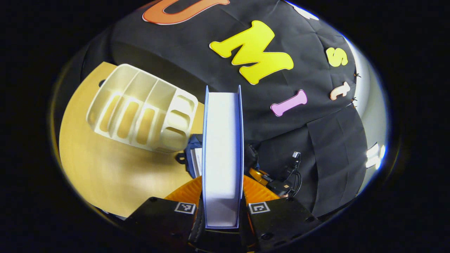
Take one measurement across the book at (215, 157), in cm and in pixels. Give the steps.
Physical span ≈ 4.3 cm
Opposite edges: (201, 157), (243, 157)
Apparent span = 243 − 201 = 42 px
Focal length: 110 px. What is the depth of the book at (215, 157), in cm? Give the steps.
Distance from the camera = focal length × physical span / apparent span = 110 × 4.3 / 42 = 11.3 cm
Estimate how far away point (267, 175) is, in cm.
38.0
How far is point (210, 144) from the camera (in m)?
0.12
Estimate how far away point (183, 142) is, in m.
0.36
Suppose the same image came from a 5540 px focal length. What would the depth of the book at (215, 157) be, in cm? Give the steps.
Distance from the camera = focal length × physical span / apparent span = 5540 × 4.3 / 42 = 567.2 cm
